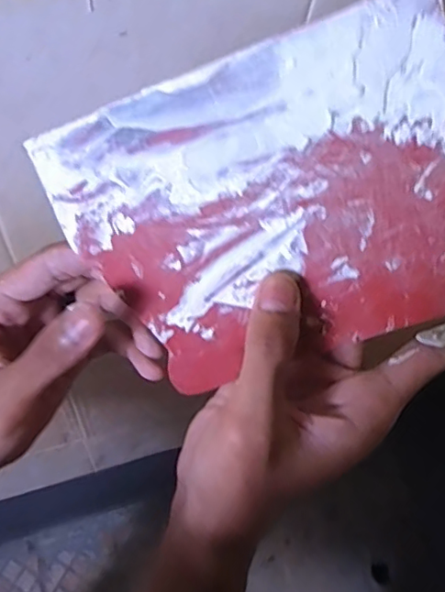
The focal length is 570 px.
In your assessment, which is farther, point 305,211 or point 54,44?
point 54,44

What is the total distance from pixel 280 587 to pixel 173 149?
159.2 centimetres

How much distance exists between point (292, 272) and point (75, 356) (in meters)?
0.101

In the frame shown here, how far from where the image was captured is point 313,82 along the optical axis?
8.88 inches

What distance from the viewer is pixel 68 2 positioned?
266 mm

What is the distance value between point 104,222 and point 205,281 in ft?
0.169

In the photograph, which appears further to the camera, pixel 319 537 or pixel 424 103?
pixel 319 537

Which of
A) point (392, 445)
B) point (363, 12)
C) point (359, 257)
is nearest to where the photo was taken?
point (363, 12)

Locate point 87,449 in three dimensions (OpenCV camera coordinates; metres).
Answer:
(-0.228, 0.259, 0.959)

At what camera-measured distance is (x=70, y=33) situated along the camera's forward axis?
0.281 metres

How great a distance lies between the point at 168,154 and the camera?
0.237 metres

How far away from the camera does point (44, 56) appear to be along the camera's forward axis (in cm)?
28.7

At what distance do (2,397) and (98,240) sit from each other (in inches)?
3.16

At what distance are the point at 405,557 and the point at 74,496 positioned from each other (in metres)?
0.917

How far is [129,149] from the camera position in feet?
0.777

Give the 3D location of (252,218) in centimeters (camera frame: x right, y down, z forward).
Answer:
(1.3, -3.3, 24.3)

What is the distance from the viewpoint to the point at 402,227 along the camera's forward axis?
9.45 inches

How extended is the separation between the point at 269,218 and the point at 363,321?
63mm

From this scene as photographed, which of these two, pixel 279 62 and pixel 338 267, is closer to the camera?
pixel 279 62

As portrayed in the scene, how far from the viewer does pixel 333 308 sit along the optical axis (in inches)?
9.96

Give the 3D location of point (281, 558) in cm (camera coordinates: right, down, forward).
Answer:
(16.1, 72.2, 159.1)

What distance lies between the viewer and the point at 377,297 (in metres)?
0.251

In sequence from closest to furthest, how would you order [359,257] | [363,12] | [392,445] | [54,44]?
[363,12]
[359,257]
[54,44]
[392,445]
